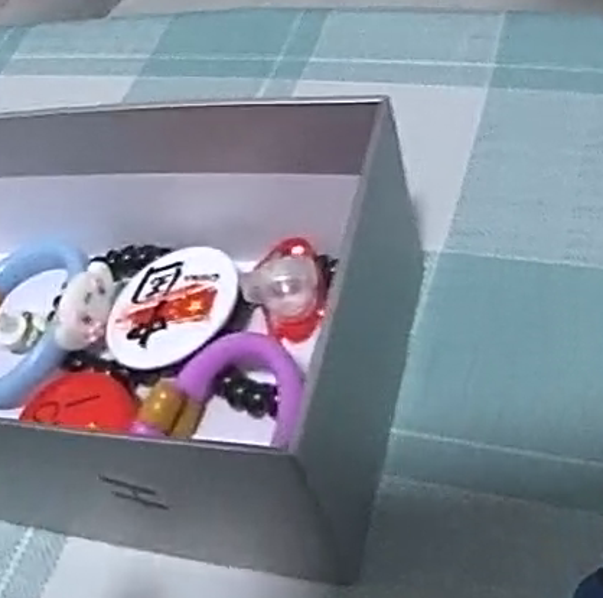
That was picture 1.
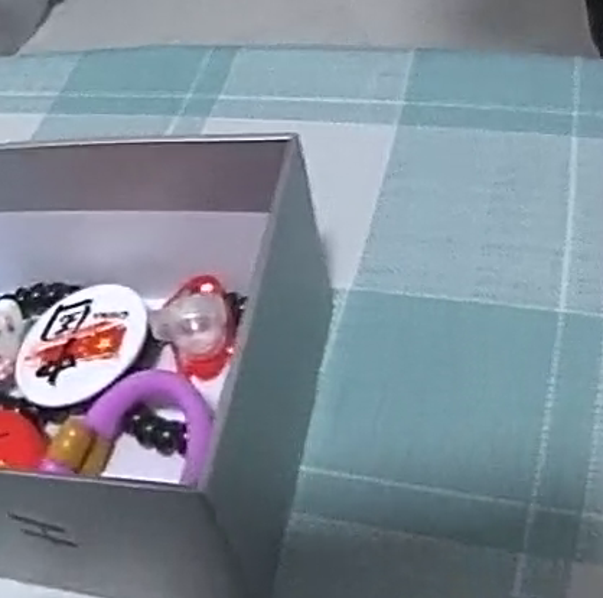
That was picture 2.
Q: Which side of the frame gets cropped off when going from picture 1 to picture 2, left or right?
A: left
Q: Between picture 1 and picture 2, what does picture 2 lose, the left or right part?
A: left
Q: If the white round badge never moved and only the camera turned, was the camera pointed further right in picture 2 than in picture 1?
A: yes
